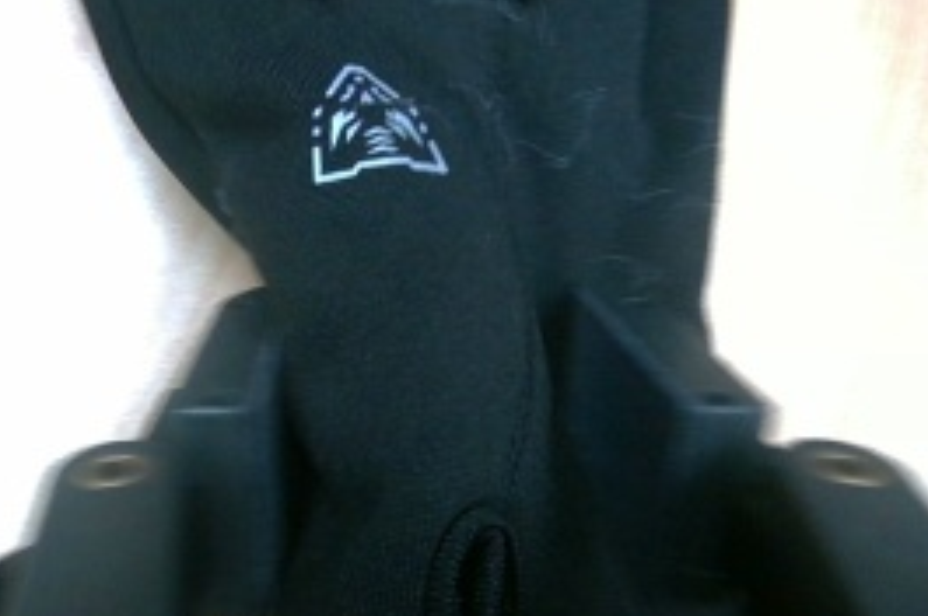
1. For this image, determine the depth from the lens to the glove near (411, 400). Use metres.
Maybe 0.089 m.
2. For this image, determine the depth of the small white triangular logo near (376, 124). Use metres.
Maybe 0.097 m.
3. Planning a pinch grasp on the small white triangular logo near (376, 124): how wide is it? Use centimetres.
Somewhere near 1.4 cm.
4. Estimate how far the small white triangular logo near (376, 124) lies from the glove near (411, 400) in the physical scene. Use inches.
Best guess: 1.4 in.
